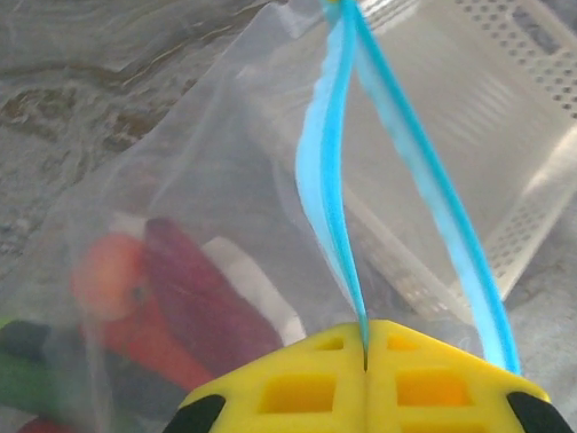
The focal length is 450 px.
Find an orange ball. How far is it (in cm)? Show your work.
Pixel: (110, 280)
Opposite edges: (108, 235), (108, 320)
Size in pixels = 320 − 235 = 85 px
Actual size ≈ 6.1 cm
Depth = focal length × actual size / size in pixels = 450 × 6.1 / 85 = 32.3 cm
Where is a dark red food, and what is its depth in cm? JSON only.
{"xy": [219, 327], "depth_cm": 33.6}
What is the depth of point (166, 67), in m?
0.401
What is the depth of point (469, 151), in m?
0.476
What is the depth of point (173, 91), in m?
0.394
